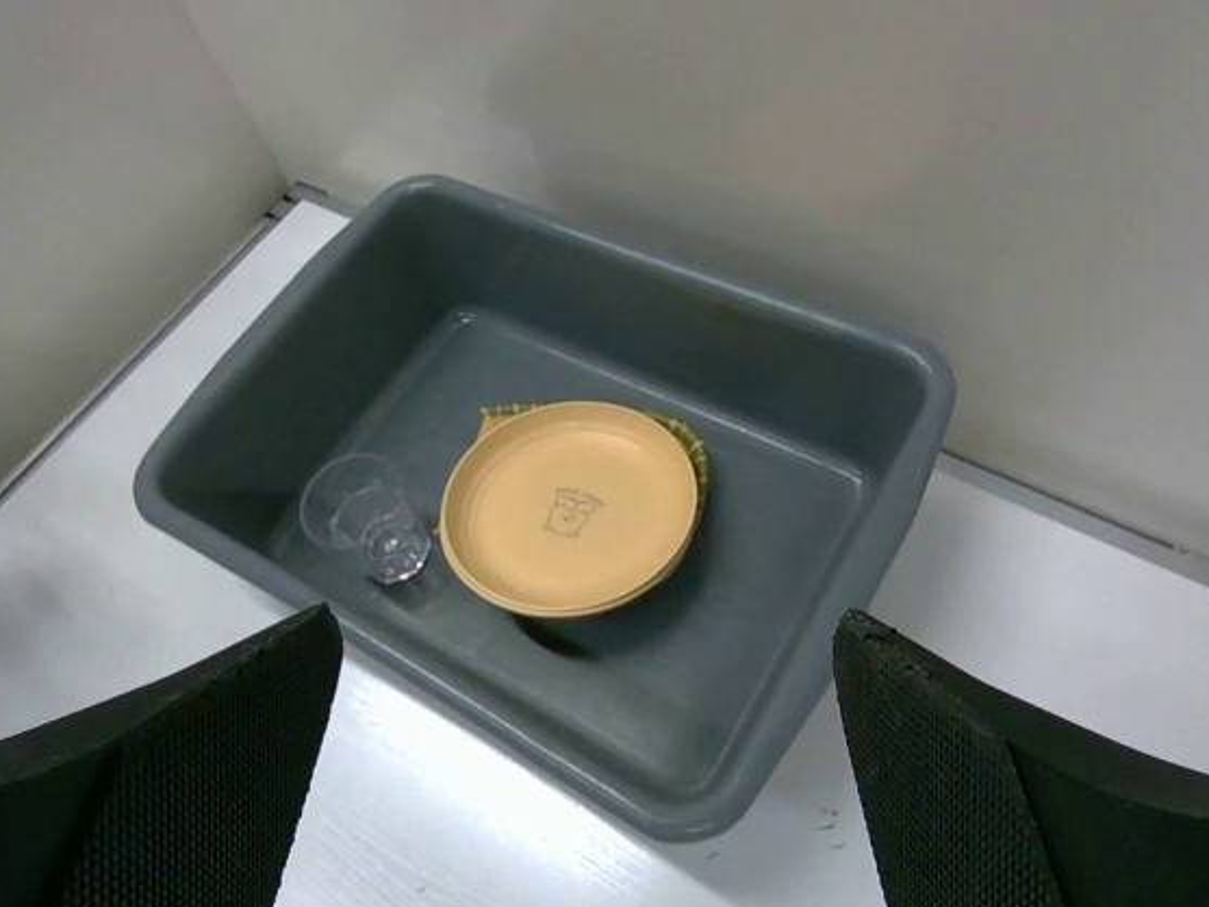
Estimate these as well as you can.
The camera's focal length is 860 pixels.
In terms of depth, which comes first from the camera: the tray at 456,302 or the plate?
The plate.
